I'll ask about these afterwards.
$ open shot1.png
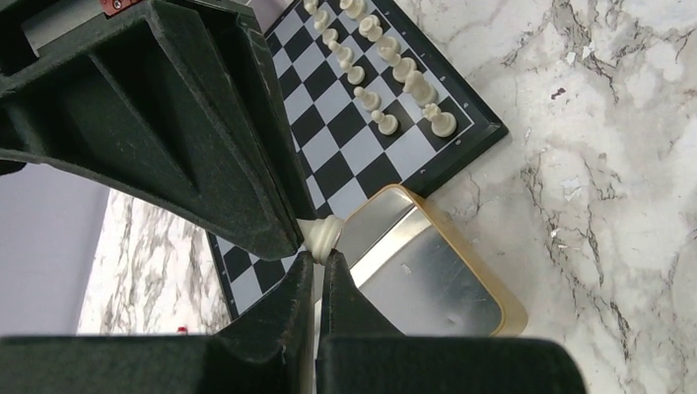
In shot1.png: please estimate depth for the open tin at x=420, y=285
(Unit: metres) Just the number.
0.301
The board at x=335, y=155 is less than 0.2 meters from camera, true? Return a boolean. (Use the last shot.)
false
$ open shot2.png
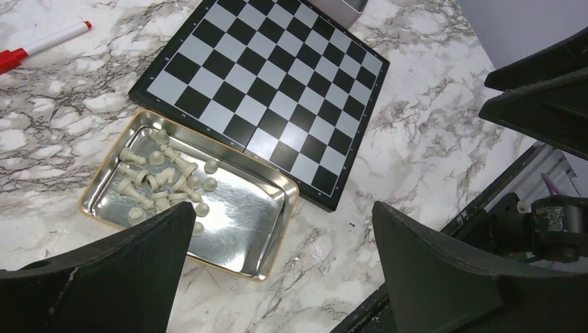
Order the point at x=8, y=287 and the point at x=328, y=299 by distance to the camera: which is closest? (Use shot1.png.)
point at x=328, y=299
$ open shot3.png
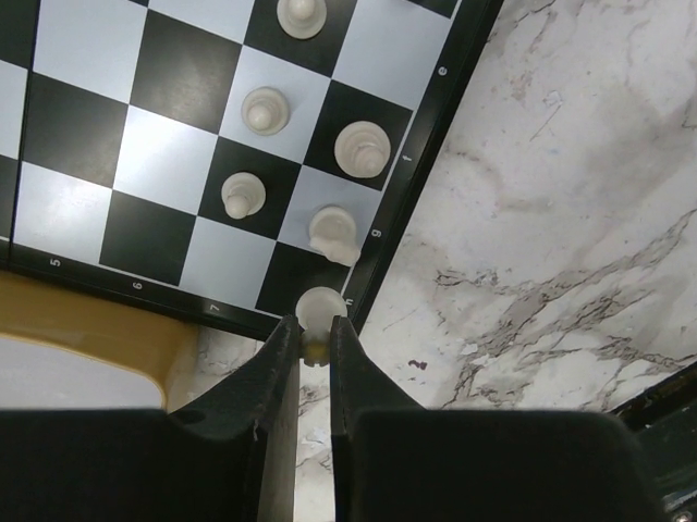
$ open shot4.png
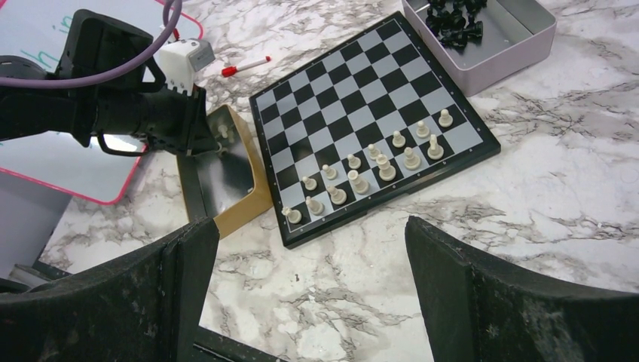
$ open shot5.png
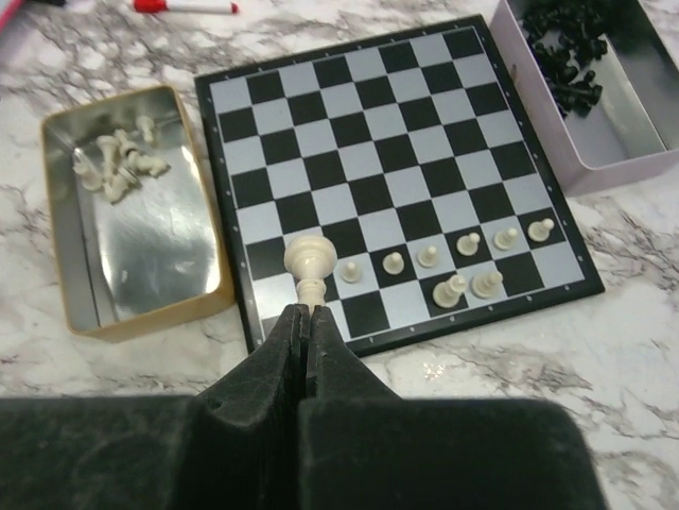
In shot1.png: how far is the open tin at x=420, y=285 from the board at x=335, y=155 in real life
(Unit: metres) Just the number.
0.131
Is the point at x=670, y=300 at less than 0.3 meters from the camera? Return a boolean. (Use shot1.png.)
true
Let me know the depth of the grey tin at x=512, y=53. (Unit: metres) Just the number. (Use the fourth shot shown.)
0.370
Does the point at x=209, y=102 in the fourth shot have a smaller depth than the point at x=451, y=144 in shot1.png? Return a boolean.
false
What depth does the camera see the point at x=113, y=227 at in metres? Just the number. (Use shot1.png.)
0.595
